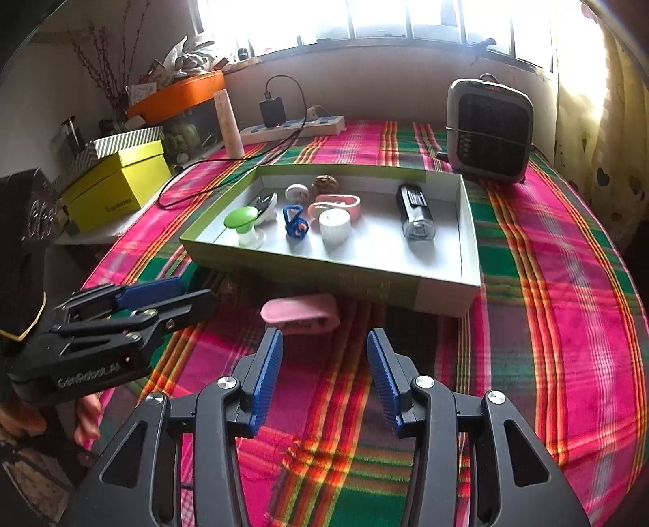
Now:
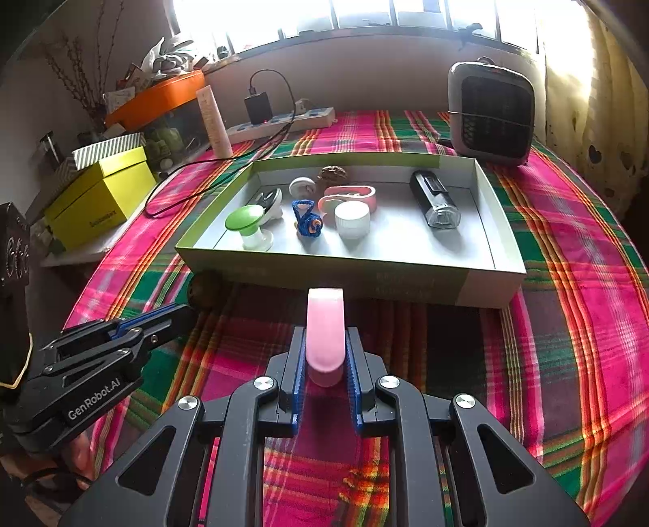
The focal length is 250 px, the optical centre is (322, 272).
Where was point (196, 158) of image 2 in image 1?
[210, 155]
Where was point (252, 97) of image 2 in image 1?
[266, 102]
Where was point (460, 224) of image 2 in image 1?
[435, 237]
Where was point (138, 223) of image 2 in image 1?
[151, 212]
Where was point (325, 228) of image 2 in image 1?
[310, 231]
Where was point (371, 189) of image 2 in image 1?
[356, 199]
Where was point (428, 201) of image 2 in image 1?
[407, 213]
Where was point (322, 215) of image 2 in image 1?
[310, 220]
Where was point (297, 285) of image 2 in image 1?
[281, 280]
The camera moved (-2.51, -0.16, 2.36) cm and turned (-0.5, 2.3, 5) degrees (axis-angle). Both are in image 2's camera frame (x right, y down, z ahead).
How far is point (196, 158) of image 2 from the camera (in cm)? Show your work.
In image 1: (210, 155)
Lens distortion: too large to triangulate
Depth ≈ 48.5 cm
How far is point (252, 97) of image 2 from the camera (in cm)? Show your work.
In image 1: (266, 102)
Lens distortion: too large to triangulate
Depth ≈ 40.6 cm
